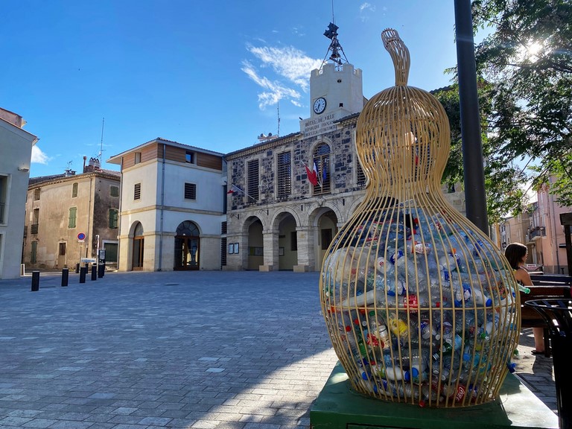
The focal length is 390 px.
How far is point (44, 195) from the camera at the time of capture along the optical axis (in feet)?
108

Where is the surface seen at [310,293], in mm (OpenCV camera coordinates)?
(664, 2092, 10320)

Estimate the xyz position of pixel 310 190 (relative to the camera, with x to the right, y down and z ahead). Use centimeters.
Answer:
(141, -137, 2195)

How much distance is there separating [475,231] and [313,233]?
20006 millimetres

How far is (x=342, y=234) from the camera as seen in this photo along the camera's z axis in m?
2.09

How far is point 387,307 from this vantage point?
65.6 inches

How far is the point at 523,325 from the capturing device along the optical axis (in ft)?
12.2

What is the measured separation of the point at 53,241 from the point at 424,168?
35.3 metres

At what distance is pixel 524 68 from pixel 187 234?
21.6 m

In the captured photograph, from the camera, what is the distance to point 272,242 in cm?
2359

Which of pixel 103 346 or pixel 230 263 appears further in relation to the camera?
pixel 230 263

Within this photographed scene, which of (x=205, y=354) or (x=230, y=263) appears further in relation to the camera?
(x=230, y=263)

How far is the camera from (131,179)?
1029 inches

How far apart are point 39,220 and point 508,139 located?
36.1 metres

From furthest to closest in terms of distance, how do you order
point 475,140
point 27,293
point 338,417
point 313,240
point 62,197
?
point 62,197 → point 313,240 → point 27,293 → point 475,140 → point 338,417

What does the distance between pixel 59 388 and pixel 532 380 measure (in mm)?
3882

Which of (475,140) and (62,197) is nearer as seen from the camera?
(475,140)

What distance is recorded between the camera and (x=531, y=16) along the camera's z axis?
6016 millimetres

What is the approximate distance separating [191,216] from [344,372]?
78.7ft

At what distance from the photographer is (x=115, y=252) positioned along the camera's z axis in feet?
99.8

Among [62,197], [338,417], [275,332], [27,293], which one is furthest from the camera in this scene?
[62,197]

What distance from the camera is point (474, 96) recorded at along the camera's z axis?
336 centimetres

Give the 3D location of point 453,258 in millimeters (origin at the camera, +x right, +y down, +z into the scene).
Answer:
(744, 196, 1717)
